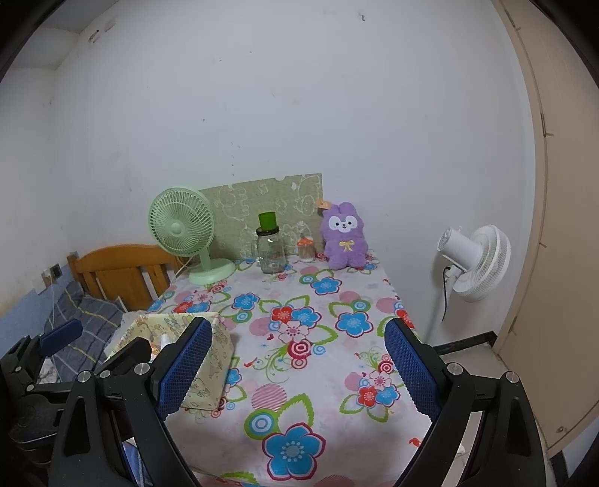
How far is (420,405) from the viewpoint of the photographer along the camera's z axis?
69mm

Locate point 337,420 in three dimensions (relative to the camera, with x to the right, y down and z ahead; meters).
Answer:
(0.057, 0.235, 0.268)

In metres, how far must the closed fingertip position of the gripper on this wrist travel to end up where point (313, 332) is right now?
0.351

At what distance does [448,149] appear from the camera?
2.144 ft

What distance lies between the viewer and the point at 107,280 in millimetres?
925

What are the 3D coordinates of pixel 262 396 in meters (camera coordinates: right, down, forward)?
(-0.057, 0.226, 0.321)

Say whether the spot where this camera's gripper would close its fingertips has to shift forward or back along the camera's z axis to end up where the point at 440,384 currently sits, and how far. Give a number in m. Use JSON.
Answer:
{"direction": "back", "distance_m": 0.068}

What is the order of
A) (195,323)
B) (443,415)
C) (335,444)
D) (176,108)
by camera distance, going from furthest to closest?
(176,108)
(335,444)
(195,323)
(443,415)

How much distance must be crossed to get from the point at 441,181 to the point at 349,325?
65.1 cm

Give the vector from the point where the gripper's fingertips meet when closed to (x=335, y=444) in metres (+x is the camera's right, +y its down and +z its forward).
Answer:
(0.050, 0.215, 0.102)

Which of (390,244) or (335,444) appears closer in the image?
(335,444)

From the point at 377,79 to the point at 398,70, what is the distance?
96 millimetres

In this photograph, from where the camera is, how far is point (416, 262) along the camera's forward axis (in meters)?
0.836

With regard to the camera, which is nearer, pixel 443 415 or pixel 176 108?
pixel 443 415

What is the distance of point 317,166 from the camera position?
72.3cm

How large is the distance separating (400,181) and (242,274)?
630 mm

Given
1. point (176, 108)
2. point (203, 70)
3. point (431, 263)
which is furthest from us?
point (431, 263)

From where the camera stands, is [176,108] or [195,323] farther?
[176,108]

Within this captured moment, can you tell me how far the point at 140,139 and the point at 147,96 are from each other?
0.184 m

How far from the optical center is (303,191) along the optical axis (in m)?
0.760

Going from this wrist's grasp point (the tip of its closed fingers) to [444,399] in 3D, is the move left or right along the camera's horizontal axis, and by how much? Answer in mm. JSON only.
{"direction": "right", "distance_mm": 51}

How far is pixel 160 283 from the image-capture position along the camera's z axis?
0.904m

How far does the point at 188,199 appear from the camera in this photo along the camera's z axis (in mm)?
565

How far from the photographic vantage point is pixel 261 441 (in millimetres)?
245

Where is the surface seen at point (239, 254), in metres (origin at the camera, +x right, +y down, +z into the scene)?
(-0.224, -0.009, 0.863)

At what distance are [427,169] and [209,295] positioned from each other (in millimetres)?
846

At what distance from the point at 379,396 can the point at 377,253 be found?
60.8 cm
